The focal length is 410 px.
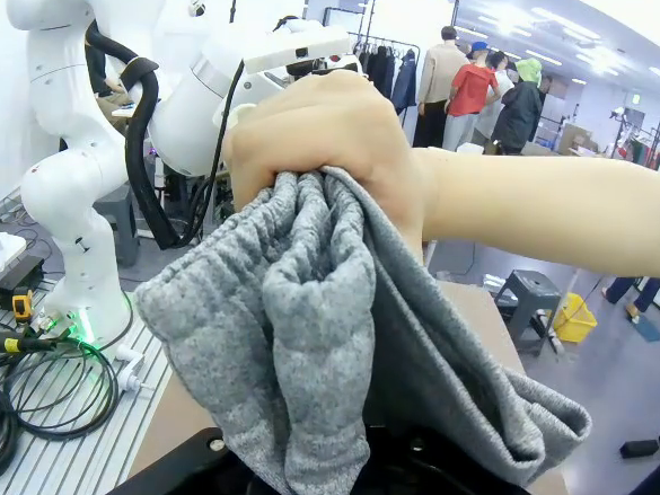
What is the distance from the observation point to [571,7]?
3534 millimetres

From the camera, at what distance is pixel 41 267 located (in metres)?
0.842

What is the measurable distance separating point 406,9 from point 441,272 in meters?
2.991

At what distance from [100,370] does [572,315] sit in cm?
246.3

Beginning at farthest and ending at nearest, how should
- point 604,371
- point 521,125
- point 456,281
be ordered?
point 521,125 → point 456,281 → point 604,371

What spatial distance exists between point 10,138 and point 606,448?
4410 millimetres

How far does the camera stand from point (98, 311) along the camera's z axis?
2.343ft

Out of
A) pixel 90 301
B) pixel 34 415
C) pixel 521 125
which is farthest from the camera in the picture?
pixel 521 125

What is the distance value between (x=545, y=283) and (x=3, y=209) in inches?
150.57

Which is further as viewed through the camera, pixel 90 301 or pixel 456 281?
pixel 456 281

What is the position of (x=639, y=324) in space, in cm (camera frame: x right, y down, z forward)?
(248.0, 57.6, 256.9)

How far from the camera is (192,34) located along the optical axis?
241.1cm

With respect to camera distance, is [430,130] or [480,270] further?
[430,130]

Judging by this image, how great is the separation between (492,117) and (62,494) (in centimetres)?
434.2

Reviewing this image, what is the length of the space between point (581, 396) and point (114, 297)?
222.1 centimetres

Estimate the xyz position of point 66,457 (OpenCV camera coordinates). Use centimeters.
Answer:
(-42.9, 33.7, 50.3)

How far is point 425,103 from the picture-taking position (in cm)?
404.9

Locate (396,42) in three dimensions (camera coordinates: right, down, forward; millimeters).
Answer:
(698, -2139, 3863)

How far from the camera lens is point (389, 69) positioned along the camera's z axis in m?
3.824

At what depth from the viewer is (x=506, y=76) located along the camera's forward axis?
386.4 centimetres

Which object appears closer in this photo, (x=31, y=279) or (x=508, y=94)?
(x=31, y=279)

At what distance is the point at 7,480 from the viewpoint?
1.374ft

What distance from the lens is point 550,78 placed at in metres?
5.754
